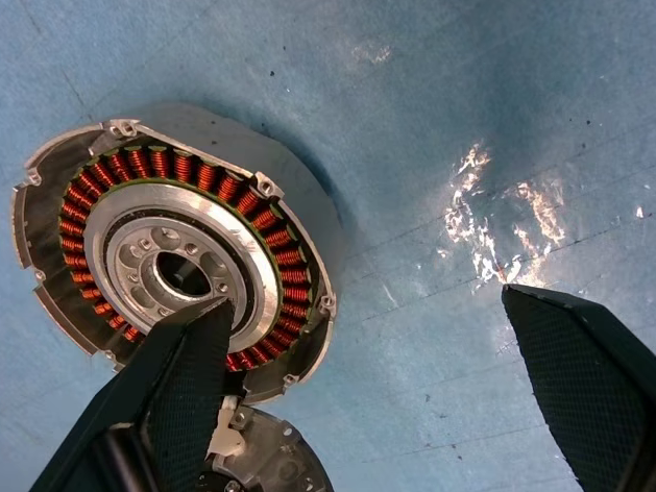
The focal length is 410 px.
Any idea how far the spot at (181, 385) is from the motor housing near (171, 257)?
A. 6.0 cm
B. 14.2 cm
C. 9.2 cm
Answer:
A
Any idea how far the spot at (529, 92) is from the spot at (301, 124)?
A. 4.0 cm
B. 6.1 cm
Answer:
B
Any idea how far the spot at (624, 202) is from the spot at (233, 433)?
A. 8.4 cm
B. 5.4 cm
C. 13.0 cm
D. 3.5 cm
Answer:
C
Any idea how far the spot at (472, 16) is from the spot at (482, 419)?
A. 15.0 cm
B. 28.8 cm
Answer:
A
How far does the motor housing near (171, 257) lie from the point of view of this shot?
A. 12.4 cm
B. 22.9 cm
C. 42.3 cm
Answer:
A
